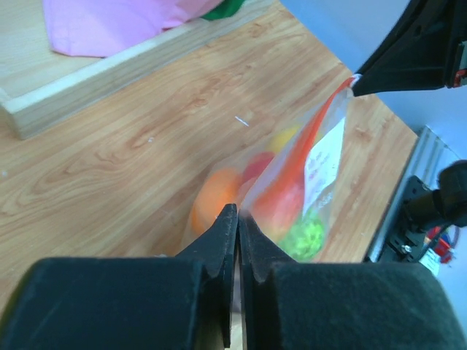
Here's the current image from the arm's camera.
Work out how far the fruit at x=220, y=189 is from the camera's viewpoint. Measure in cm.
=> 28.4
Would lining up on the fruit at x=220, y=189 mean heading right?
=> No
